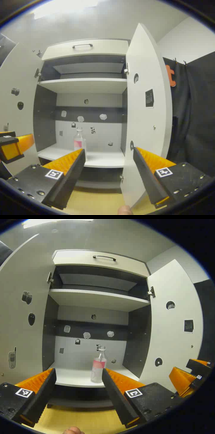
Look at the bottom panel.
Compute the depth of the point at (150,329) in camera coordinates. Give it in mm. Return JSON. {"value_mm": 411}
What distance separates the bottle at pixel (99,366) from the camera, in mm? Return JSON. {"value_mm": 346}
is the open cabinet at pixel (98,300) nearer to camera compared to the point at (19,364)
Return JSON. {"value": false}
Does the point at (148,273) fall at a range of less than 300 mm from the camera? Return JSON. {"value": false}
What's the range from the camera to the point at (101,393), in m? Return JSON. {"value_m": 0.450}
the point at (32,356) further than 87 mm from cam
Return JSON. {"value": true}
